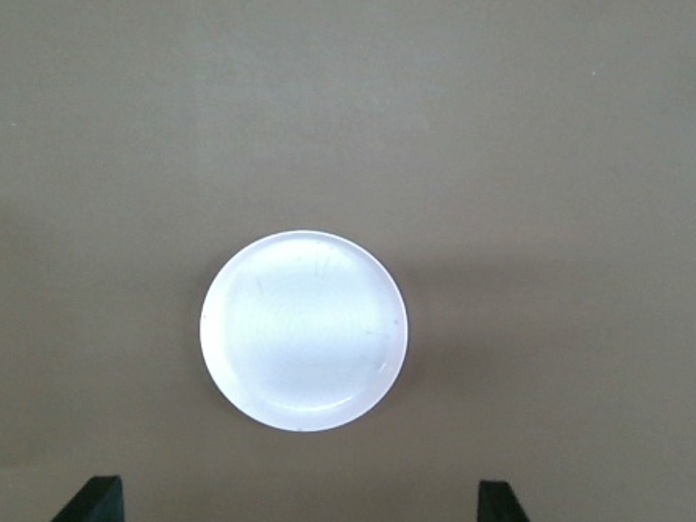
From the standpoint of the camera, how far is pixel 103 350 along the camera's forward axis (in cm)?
55.5

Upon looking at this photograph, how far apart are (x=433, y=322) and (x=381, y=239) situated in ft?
0.297

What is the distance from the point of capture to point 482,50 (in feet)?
1.708

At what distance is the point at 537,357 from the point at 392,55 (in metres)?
0.303

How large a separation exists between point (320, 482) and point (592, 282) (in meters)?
0.318

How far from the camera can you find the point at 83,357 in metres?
0.556

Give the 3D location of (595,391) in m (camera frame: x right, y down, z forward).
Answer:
(0.235, 0.124, 0.568)

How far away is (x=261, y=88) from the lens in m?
0.523

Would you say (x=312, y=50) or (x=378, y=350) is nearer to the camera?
(x=312, y=50)

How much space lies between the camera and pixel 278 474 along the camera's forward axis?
0.576 meters

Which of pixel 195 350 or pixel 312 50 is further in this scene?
pixel 195 350

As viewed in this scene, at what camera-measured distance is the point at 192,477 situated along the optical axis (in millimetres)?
575

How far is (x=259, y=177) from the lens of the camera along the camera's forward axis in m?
0.534

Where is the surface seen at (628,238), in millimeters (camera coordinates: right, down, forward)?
(254, -21, 547)

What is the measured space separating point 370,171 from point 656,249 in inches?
10.65

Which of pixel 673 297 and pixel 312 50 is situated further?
pixel 673 297

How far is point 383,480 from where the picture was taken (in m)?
0.578

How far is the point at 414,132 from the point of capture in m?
0.530

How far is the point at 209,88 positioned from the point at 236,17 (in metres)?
0.063

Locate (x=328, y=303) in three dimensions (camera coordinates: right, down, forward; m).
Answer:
(-0.018, 0.039, 0.550)

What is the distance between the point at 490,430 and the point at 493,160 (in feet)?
0.831
